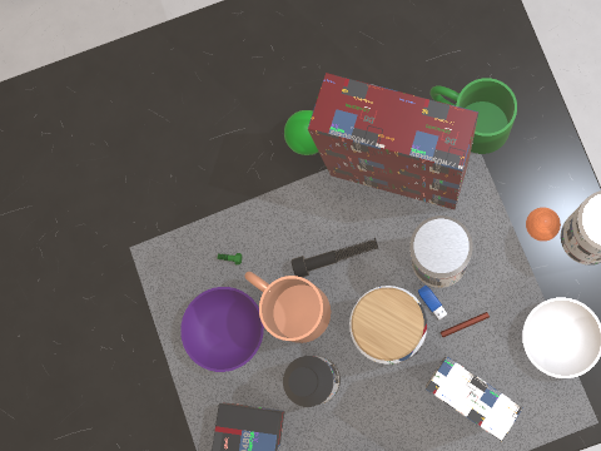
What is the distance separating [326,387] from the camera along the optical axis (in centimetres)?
88.6

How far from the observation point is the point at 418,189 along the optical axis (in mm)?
938

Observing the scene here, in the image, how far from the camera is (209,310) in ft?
3.30

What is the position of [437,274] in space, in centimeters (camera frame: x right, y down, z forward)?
(14.3, 5.2, 86.0)

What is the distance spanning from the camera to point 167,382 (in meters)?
1.01

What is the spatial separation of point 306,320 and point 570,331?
0.31m

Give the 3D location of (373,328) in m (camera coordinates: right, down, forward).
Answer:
(0.078, 0.109, 0.876)

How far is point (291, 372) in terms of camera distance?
0.89m

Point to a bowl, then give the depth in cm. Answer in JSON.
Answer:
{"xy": [222, 328], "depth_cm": 100.3}

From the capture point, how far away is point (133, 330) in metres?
1.02

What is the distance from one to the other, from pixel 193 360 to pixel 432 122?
1.325 feet

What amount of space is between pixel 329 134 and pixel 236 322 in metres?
0.30

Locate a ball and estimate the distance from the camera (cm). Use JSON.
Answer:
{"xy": [542, 224], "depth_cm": 93.2}

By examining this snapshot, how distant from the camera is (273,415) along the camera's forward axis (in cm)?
94.6

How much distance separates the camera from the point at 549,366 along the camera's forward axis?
92.9cm
